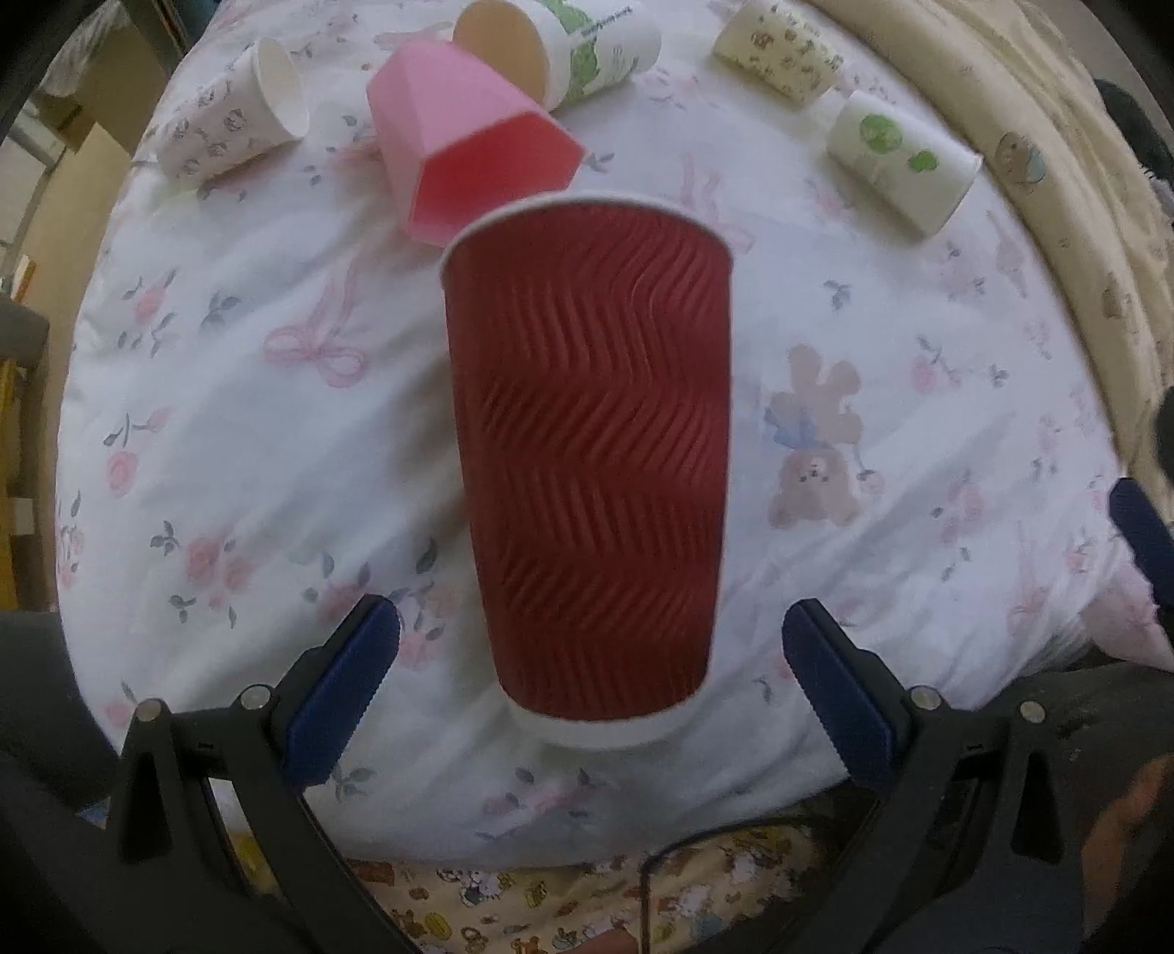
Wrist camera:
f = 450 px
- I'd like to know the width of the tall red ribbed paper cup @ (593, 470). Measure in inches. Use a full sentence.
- The breadth of the tall red ribbed paper cup @ (593, 470) is about 2.7in.
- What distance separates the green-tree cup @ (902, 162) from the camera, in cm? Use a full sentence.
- The green-tree cup @ (902, 162) has a depth from the camera of 15.4cm.
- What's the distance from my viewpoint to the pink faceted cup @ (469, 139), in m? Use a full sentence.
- The pink faceted cup @ (469, 139) appears at a camera distance of 0.105m.
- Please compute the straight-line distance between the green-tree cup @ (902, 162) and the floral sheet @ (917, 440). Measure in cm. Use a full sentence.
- From the green-tree cup @ (902, 162) to the floral sheet @ (917, 440) it is 15.2cm.
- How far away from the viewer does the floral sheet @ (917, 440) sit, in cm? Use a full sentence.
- In camera coordinates, the floral sheet @ (917, 440) has a depth of 17.7cm.
